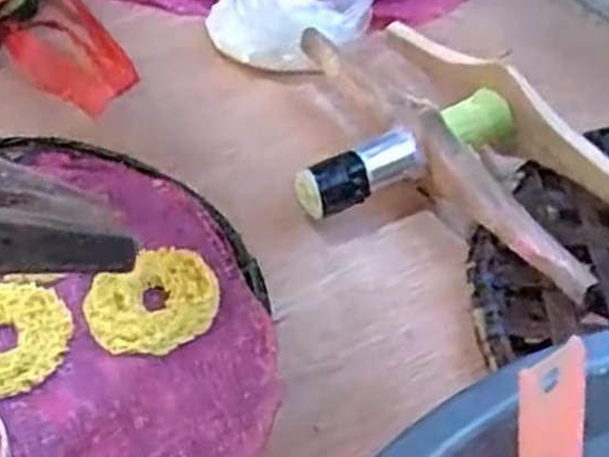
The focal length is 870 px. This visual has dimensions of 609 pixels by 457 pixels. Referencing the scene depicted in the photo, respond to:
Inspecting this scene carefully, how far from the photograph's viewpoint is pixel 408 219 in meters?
0.593

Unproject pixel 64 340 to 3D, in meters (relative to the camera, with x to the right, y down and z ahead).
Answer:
(-0.141, 0.066, 0.509)

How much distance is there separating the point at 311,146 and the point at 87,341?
22.4 centimetres

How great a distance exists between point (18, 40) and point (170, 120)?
0.173 meters

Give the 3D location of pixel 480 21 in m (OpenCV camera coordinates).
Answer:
(0.158, -0.186, 0.786)

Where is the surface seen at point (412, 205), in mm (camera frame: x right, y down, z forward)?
(74, -16, 603)

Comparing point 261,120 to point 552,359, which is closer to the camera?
point 552,359

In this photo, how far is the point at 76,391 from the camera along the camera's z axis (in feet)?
1.604

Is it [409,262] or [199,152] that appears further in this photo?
[199,152]

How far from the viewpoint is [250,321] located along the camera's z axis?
0.514m

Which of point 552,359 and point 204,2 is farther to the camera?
point 204,2

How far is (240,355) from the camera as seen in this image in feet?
1.631

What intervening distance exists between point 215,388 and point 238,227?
0.459 feet

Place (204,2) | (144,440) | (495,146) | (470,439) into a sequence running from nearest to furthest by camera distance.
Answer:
(470,439), (144,440), (495,146), (204,2)

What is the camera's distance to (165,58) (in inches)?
28.94

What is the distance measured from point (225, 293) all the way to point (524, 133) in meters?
0.230

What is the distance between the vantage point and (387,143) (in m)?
0.588

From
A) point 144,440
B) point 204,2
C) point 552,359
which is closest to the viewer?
point 552,359

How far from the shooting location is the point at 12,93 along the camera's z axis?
0.679 m

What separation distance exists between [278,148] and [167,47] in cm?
18.0

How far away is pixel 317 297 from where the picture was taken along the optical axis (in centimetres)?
54.8

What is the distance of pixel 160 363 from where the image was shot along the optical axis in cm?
50.0

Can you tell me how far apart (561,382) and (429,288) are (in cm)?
31.7
